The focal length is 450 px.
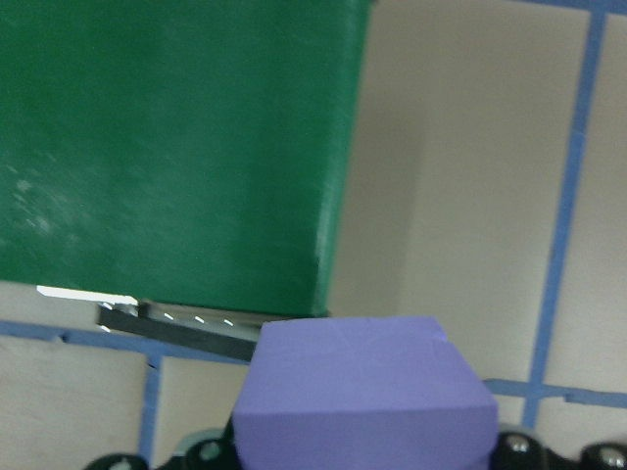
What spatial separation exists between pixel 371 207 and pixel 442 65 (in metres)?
0.10

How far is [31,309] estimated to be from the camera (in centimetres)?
28.4

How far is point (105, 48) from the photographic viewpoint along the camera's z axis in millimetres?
203

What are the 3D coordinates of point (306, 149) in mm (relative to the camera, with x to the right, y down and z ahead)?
(-5, -39, 208)

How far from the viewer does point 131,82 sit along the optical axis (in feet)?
0.67

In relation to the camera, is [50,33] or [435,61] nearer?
[50,33]

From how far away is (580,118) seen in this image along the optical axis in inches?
10.86

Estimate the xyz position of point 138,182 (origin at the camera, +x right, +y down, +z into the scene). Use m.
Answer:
(-0.082, -0.024, 0.208)

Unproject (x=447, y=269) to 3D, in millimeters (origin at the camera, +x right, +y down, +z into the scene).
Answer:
(81, 22, 284)

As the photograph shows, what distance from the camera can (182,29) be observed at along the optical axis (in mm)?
203

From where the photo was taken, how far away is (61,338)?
0.29 m

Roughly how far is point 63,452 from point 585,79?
40.5 cm

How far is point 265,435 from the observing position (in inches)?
4.12

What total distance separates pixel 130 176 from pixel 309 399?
14.5cm

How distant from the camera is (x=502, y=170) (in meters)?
0.28

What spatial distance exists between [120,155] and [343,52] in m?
0.11

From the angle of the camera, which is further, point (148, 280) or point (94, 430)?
point (94, 430)

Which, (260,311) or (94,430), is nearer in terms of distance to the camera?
(260,311)

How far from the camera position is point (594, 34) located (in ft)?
0.89

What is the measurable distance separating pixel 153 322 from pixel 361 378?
0.516 feet

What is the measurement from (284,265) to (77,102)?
4.71 inches
